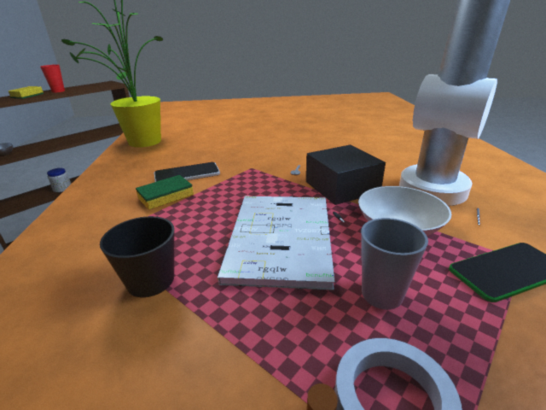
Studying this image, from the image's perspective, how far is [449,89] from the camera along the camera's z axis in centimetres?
55.1

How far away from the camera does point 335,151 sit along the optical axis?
69.2 cm

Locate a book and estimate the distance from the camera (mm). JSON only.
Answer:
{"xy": [280, 244], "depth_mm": 505}

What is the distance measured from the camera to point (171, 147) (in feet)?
3.090

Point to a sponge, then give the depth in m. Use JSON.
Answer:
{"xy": [164, 191], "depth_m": 0.648}

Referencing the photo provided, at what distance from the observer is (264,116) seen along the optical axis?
1.204 metres

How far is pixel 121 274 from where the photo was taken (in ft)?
1.344

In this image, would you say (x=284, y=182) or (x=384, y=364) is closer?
(x=384, y=364)

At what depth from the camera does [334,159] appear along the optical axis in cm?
65.6

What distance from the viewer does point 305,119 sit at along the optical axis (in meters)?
1.161

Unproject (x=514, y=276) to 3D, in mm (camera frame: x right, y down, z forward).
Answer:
(326, 96, 442)

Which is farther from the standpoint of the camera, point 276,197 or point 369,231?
point 276,197

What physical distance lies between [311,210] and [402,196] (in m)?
0.169

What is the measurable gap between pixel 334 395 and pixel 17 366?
0.337 m

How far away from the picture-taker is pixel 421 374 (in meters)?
0.320

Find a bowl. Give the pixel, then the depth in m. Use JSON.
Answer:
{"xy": [406, 207], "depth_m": 0.594}

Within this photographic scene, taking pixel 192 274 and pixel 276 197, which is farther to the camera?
pixel 276 197

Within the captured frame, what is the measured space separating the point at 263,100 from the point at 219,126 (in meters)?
0.405

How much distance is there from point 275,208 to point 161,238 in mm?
213

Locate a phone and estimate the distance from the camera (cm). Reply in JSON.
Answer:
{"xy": [502, 272], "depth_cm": 45.0}

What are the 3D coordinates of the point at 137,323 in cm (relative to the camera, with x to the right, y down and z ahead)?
(-16.5, 14.5, 40.1)
